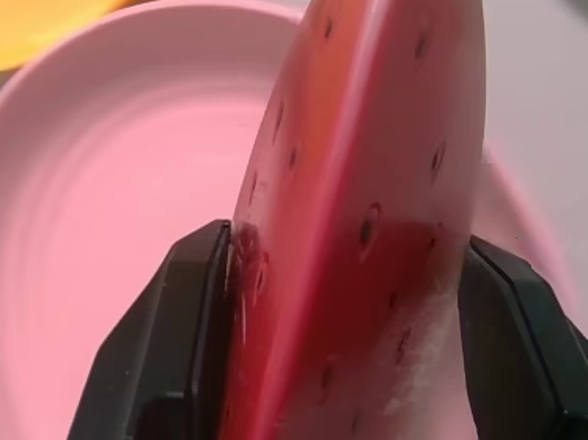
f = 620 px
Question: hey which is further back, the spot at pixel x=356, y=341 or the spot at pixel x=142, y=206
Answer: The spot at pixel x=142, y=206.

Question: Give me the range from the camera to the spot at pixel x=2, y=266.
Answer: 0.187 metres.

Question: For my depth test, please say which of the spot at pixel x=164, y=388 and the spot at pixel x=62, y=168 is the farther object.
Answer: The spot at pixel x=62, y=168.

